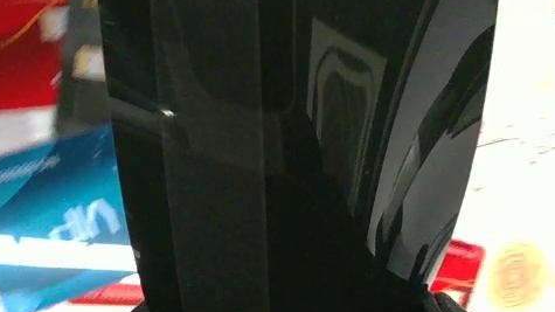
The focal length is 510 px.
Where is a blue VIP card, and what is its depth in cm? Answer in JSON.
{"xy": [40, 195], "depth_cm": 16.5}
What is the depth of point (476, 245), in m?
0.230
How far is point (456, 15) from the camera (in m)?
0.068
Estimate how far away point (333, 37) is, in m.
0.062
